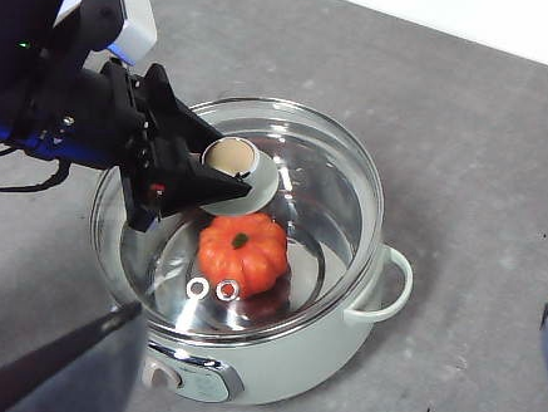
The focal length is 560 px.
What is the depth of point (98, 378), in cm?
10.4
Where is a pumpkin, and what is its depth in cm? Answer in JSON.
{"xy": [242, 253], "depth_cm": 48.4}
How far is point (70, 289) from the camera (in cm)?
58.3
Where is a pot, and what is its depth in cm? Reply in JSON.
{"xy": [299, 347], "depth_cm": 42.8}
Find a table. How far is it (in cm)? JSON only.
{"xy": [526, 224], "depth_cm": 63.3}
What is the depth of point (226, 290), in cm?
48.6
